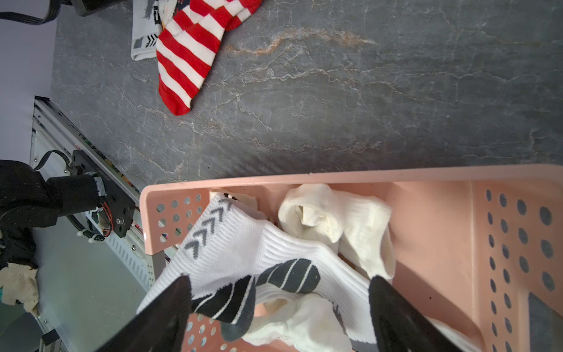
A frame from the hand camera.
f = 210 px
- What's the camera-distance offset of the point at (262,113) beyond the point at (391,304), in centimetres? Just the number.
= 15.4
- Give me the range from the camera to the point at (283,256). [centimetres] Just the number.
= 15.9
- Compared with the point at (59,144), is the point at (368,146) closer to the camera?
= yes
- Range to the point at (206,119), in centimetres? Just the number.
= 26.7
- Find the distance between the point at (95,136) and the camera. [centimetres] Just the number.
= 38.4
